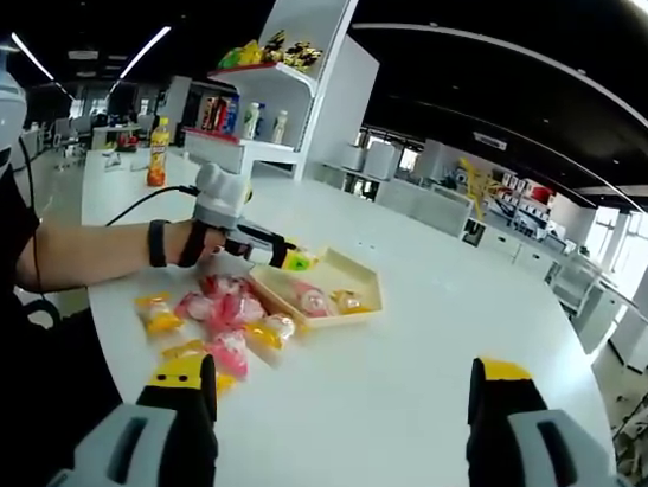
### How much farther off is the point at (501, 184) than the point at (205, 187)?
Approx. 520.0 cm

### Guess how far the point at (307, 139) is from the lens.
Approx. 119.9 cm

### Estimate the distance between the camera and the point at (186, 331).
Approx. 24.5 cm

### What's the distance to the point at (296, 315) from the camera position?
Approx. 28.8 cm

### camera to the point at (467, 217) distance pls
Approx. 104.4 cm

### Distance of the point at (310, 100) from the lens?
Approx. 109.5 cm

